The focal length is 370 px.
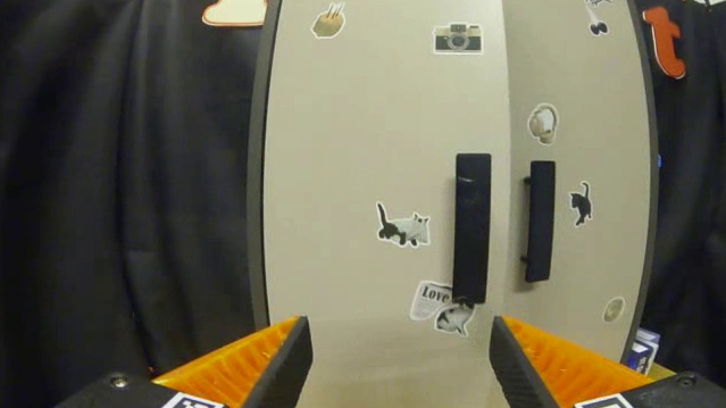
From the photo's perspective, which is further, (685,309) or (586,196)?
(685,309)

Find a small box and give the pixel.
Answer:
(644, 349)

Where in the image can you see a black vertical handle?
[473, 226]

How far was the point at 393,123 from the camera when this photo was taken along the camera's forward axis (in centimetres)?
32.1

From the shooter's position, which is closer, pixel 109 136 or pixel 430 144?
pixel 430 144

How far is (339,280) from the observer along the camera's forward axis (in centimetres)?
34.1

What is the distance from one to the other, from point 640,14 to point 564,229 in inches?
34.55

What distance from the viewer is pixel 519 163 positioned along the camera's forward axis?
36.1cm

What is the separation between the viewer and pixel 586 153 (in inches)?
14.17

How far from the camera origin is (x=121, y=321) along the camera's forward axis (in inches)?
23.51

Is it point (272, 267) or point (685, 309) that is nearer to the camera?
point (272, 267)

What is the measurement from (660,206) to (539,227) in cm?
75.0

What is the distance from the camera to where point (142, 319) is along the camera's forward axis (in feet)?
2.150

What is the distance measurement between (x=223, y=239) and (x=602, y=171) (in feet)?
2.307

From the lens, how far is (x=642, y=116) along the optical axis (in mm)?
355

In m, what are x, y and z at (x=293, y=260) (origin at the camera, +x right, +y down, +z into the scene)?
(-0.069, 0.064, 0.351)

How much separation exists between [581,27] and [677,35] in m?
0.786

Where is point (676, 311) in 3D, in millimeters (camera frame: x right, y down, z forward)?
(965, 439, 782)

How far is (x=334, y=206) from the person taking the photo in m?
0.340
